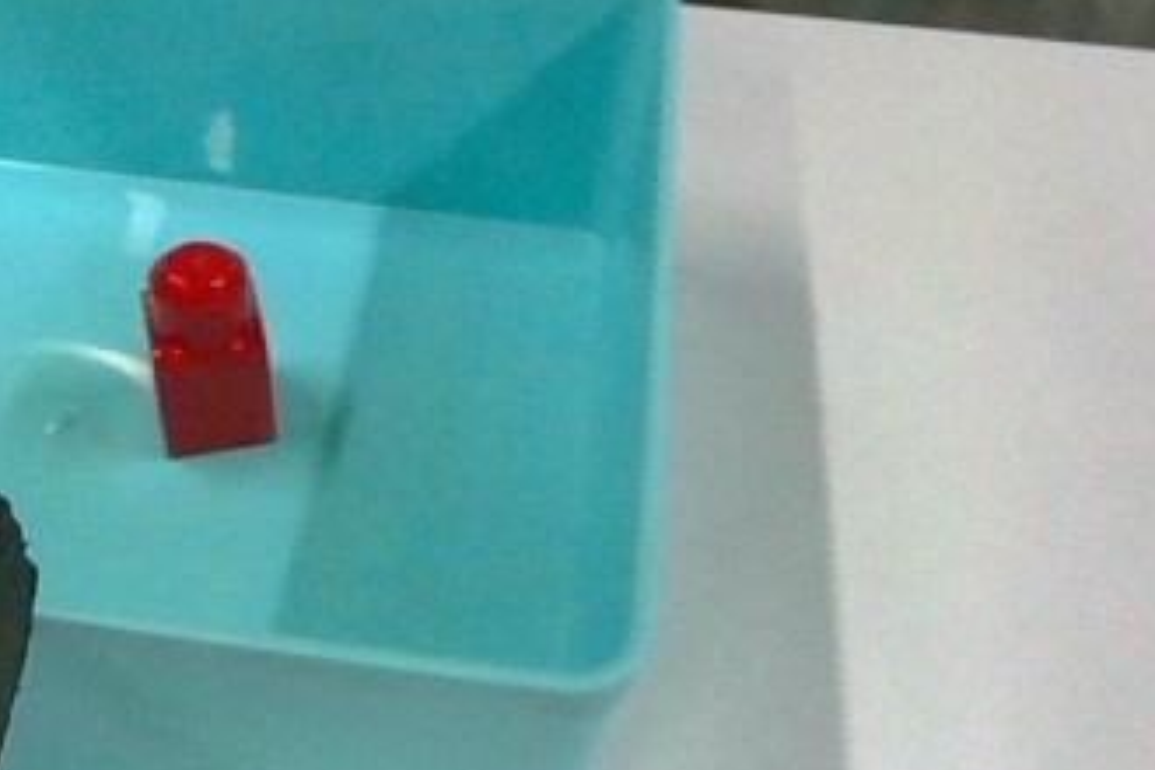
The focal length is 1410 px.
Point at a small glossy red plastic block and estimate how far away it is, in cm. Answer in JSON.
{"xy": [204, 323], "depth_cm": 36.1}
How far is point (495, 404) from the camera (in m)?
0.41
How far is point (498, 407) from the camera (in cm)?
40.8
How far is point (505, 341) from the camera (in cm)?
42.8
